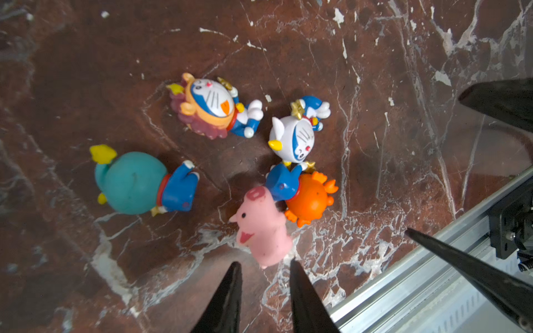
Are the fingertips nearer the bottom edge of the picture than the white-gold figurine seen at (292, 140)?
Yes
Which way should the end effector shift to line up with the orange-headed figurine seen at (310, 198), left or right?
Right
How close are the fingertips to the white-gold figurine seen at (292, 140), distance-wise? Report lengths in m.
0.070 meters
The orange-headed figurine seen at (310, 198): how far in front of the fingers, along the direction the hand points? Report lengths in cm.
3.7 centimeters
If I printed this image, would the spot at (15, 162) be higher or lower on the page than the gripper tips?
Higher
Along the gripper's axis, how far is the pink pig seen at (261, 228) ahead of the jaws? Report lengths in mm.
19 millimeters
